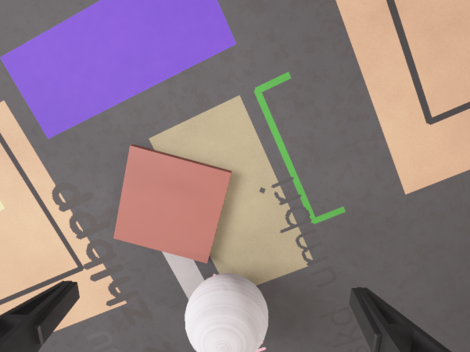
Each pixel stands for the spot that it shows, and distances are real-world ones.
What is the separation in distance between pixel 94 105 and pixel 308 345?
0.170 metres

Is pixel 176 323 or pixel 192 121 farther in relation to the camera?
pixel 176 323

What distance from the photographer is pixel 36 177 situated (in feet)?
0.526

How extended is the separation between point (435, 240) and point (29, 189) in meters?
0.208

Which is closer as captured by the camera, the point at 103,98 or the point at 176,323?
the point at 103,98

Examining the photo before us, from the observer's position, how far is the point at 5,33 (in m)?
0.144

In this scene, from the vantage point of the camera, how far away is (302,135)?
0.478 feet

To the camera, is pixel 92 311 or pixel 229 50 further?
pixel 92 311

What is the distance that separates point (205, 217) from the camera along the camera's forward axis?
0.154m

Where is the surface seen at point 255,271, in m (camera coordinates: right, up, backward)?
(0.011, -0.051, -0.165)

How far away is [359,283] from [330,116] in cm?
8.9

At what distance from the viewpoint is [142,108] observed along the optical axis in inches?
5.83

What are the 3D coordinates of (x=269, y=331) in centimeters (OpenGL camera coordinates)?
(1.9, -8.7, -17.3)

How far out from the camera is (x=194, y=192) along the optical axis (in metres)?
0.151

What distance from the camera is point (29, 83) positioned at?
14.9 cm

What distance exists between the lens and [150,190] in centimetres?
15.3

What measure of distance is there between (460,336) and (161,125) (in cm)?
19.3
